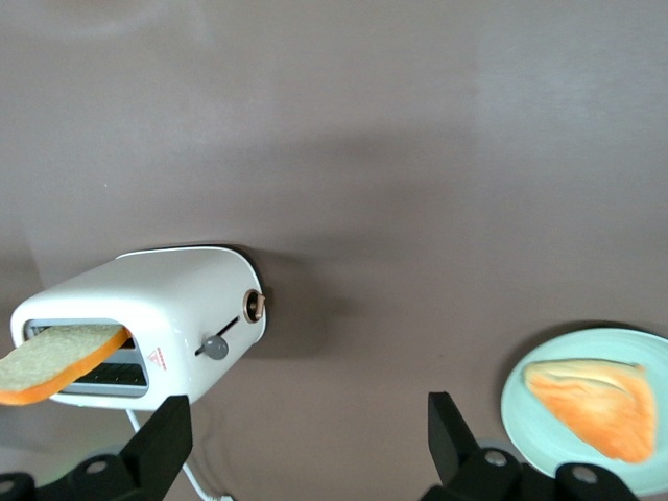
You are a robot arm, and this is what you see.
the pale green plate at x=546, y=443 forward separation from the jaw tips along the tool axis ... 27 cm
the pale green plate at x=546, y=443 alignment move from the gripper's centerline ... 24 cm to the right / 20 cm down
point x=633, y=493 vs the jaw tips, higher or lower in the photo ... lower
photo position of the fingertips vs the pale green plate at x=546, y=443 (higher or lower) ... higher
